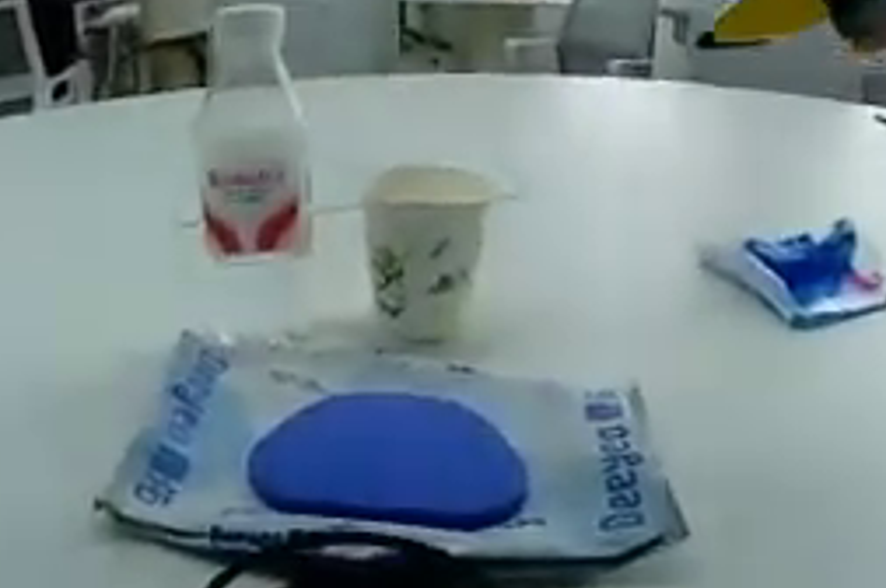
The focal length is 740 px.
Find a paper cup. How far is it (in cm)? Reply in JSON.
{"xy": [421, 211], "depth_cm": 34.5}
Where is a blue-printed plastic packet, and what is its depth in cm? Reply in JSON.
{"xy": [600, 502], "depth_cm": 27.4}
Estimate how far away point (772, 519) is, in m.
0.29
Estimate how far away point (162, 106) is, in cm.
90.9
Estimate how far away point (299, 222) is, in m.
0.33
